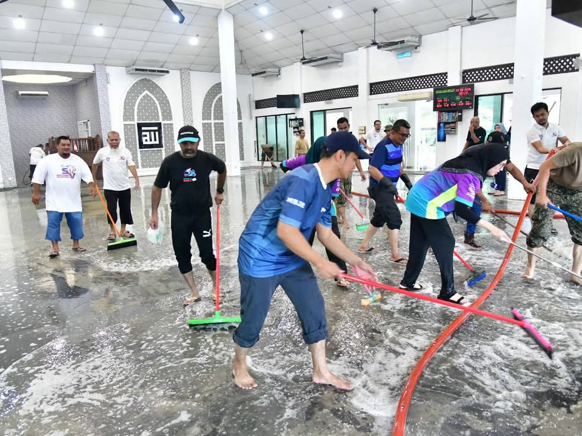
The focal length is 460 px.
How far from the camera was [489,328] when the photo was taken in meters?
3.40

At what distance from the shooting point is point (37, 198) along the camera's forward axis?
5.92 meters

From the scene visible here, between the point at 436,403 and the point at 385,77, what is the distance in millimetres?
14083

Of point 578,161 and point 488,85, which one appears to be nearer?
point 578,161

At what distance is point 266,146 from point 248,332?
57.0 ft

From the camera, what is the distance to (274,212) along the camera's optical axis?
2354 mm

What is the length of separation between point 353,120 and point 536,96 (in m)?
8.21

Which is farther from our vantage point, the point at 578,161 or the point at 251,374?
the point at 578,161

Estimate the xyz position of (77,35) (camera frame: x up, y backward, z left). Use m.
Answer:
(5.89, -14.83, 6.86)

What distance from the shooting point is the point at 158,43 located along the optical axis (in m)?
16.5

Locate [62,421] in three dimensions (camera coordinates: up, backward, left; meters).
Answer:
(-1.08, -2.44, 1.21)

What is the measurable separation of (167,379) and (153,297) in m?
1.63

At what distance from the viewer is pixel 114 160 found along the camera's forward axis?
6453 mm

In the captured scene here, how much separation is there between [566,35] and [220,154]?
13892 millimetres

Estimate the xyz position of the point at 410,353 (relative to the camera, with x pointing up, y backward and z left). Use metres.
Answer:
(-0.89, -3.07, -0.78)

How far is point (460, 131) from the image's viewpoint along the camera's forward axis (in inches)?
527

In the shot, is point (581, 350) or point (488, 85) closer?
point (581, 350)

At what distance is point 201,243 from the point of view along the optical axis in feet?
13.2

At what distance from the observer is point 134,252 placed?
6.13 metres

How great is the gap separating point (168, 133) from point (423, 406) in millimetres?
18013

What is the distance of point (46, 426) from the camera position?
2.40 meters

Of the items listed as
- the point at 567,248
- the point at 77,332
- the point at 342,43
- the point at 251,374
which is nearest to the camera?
the point at 251,374

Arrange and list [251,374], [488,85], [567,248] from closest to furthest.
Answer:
1. [251,374]
2. [567,248]
3. [488,85]
